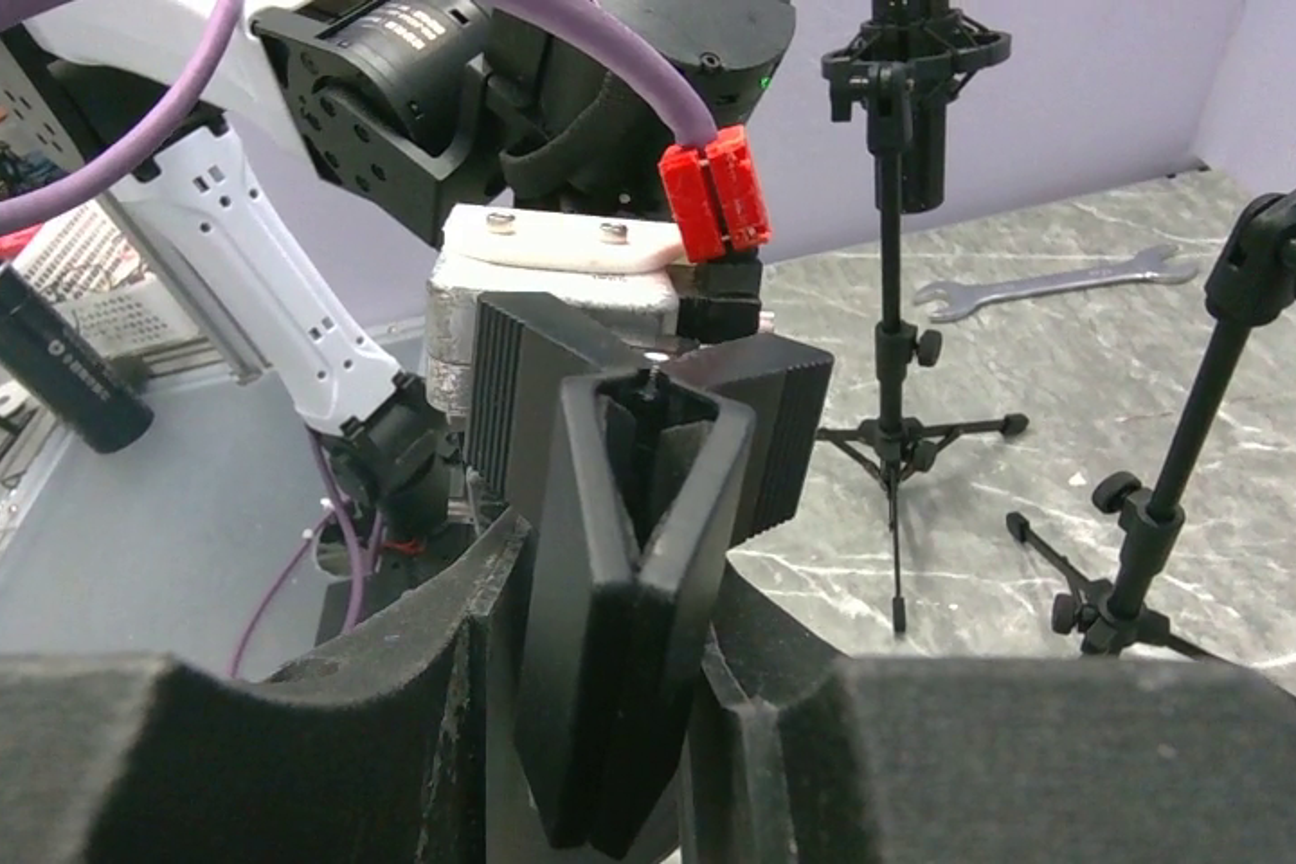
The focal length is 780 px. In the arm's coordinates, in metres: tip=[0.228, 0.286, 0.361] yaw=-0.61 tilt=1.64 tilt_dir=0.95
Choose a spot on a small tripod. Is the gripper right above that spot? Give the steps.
Small tripod: at (1286, 261)
Going straight down, the gripper lands at: (605, 526)
Offset right in the image ≈ 0.192 m
Offset up in the image ≈ 0.106 m
Image right, in the arm's axes = (cos(yaw), sin(yaw)) = (cos(-0.61), sin(-0.61)) = (0.820, -0.573)
Image up, in the arm's axes = (-sin(yaw), cos(yaw)) = (0.573, 0.820)
Move = offset right · image right + offset up · image up = 0.192 · (0.820, -0.573) + 0.106 · (0.573, 0.820) = (0.218, -0.023) m
New position = tip + move = (0.228, 0.286) + (0.218, -0.023) = (0.446, 0.263) m
Distance to move = √(0.218² + (-0.023)²) = 0.219 m
Lined up (within 0.02 m)? 0.219 ≥ 0.02, so no
